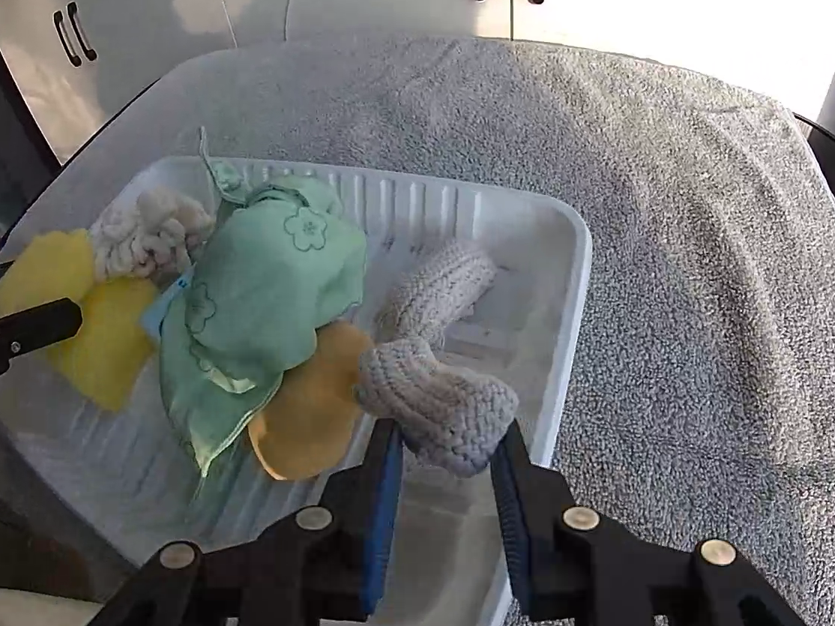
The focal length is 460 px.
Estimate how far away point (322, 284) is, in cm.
12.9
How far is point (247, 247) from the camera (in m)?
0.116
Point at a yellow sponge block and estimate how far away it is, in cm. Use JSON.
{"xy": [111, 349], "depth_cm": 17.6}
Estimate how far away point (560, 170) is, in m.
0.250
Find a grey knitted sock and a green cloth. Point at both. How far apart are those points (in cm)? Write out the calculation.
Grey knitted sock: at (452, 413), depth ≈ 11.6 cm
Green cloth: at (282, 265), depth ≈ 12.0 cm
Gap in the image plane ≈ 6.1 cm
Depth gap = 12.0 - 11.6 = 0.4 cm
Distance = sqrt(gap in the image plane^2 + depth gap^2) = sqrt(6.1^2 + 0.4^2) = 6.1 cm
